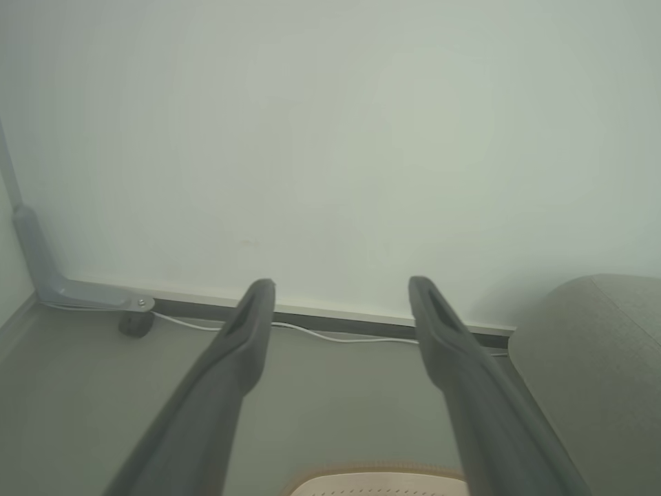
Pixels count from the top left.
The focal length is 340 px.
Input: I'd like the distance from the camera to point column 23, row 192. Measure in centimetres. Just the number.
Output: 58.6
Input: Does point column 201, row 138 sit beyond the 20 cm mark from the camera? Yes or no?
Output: Yes
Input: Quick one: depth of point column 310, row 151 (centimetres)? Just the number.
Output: 58.1
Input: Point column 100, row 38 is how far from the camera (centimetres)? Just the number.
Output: 48.3
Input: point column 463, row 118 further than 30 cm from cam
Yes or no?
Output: Yes
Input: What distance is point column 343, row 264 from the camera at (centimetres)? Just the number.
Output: 71.3
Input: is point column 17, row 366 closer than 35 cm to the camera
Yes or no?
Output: No
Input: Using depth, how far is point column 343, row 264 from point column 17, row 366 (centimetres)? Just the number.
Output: 62.7
